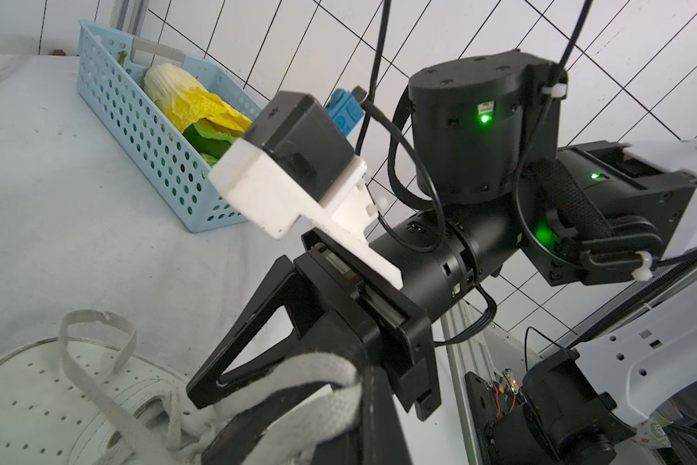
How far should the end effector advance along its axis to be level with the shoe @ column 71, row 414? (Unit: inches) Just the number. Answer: 1.7
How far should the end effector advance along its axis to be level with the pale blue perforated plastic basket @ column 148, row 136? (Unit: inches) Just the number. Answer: 10.8
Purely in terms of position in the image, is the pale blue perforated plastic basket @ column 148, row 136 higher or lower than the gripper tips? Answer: higher
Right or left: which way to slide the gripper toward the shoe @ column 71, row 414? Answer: left
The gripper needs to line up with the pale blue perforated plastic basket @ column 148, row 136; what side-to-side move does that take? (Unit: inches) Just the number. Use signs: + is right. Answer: -8.4
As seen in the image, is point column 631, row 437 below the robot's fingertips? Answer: yes
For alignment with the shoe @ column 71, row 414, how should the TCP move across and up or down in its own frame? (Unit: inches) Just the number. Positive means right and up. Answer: -5.9, -3.2
